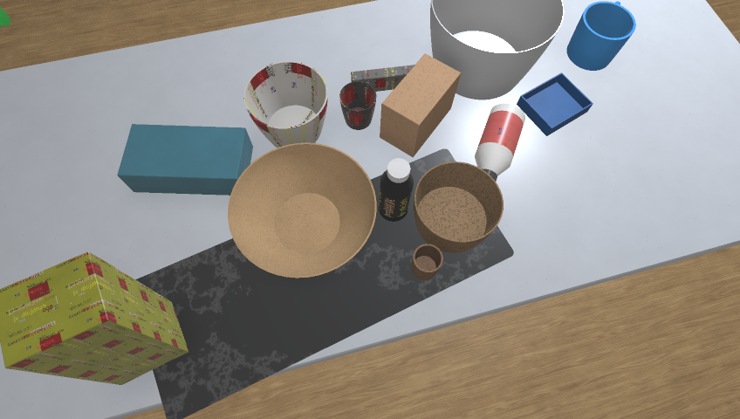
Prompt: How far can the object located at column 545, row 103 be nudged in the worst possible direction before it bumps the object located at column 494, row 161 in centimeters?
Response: 3.2cm

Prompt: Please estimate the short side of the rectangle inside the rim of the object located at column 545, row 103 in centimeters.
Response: 7.3cm

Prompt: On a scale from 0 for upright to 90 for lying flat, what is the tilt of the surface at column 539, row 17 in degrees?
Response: 9°

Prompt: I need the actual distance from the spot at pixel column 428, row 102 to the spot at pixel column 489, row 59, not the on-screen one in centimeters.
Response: 11.0cm

